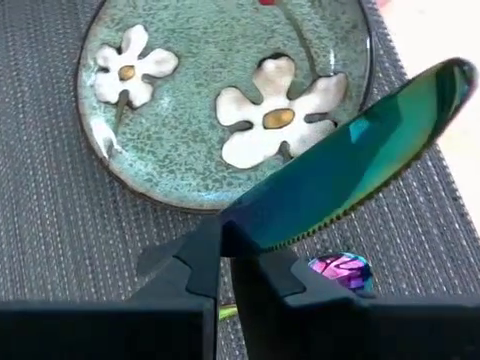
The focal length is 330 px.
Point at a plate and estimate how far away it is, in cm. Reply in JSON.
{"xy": [222, 80], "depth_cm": 23.3}
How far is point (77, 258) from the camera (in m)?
0.243
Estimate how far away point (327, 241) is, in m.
0.211
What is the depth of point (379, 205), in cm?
20.9
